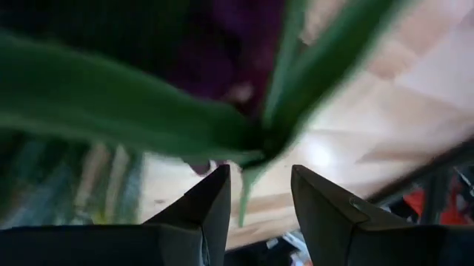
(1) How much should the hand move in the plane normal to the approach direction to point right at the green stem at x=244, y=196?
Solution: Left by 0.6 centimetres, down by 5.9 centimetres
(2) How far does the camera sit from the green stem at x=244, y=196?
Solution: 19.7 centimetres
